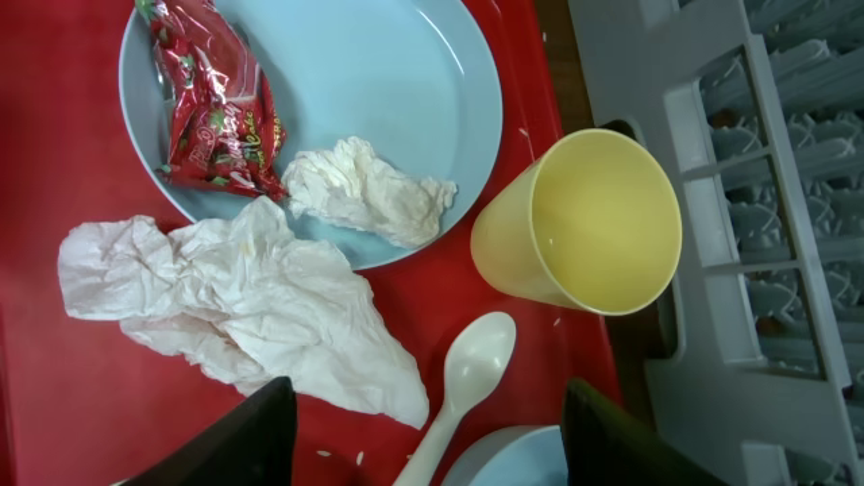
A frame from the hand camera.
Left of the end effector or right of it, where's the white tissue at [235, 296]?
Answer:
That's left.
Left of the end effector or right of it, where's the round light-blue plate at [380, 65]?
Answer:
That's left.
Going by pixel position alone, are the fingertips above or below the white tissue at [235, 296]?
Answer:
The fingertips appear below the white tissue at [235, 296] in the photo.
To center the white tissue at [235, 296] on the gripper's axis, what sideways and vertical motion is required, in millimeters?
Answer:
Move 78 millimeters left and 23 millimeters down.
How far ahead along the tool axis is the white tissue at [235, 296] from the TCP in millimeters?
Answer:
Approximately 76 millimeters.
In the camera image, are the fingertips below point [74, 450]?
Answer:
No.
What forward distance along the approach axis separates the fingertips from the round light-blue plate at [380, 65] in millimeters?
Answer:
Something like 194 millimeters.
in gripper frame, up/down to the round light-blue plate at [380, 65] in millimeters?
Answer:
Estimate: 54 millimeters up.
